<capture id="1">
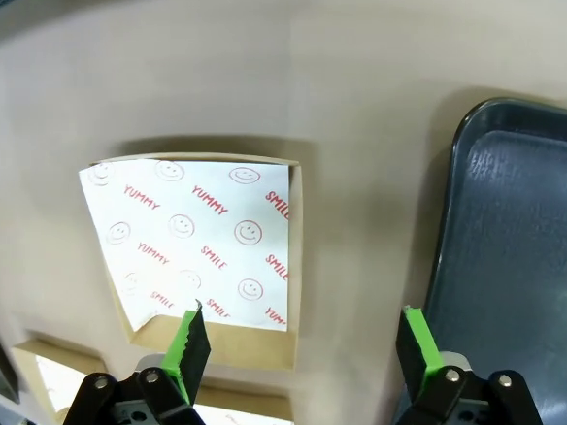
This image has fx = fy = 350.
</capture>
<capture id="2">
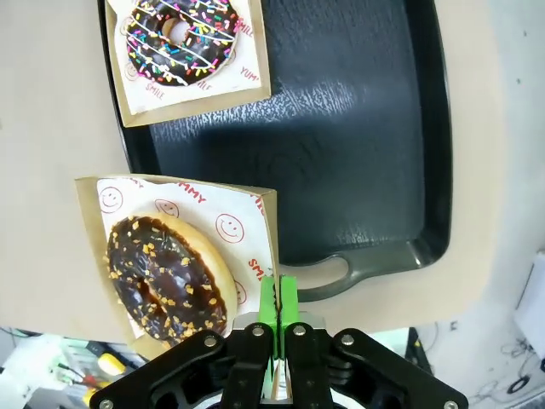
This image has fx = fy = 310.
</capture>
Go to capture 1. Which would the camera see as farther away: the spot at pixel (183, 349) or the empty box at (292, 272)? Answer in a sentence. The more distant is the empty box at (292, 272).
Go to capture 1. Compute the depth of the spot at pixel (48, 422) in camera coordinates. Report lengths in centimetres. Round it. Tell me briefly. Somewhere near 40cm.
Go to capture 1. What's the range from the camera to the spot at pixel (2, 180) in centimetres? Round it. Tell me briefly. 24cm.
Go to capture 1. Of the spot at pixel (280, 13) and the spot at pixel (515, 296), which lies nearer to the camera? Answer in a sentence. That would be the spot at pixel (280, 13).
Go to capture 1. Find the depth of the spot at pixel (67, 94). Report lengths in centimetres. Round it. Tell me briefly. 21cm, roughly.
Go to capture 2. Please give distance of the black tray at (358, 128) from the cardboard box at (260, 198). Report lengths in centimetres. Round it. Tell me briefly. Roughly 16cm in a straight line.
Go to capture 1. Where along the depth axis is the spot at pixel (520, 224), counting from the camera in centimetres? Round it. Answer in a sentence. That's 19cm.
